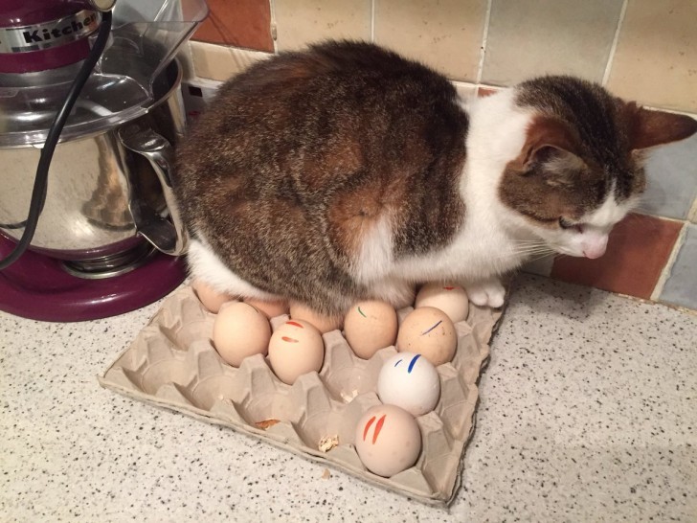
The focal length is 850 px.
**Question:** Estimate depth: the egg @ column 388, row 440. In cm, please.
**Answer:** approximately 57.6 centimetres

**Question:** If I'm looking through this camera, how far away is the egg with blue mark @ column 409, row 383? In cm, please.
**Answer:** approximately 60.5 centimetres

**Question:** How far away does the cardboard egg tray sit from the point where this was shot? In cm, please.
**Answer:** approximately 62.7 centimetres

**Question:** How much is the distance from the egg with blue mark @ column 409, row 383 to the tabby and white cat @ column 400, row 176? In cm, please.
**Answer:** approximately 15.1 centimetres

